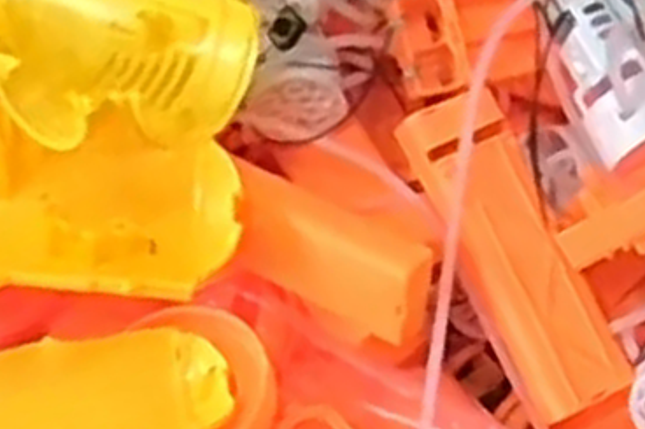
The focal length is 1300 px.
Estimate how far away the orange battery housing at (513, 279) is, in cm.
42.4
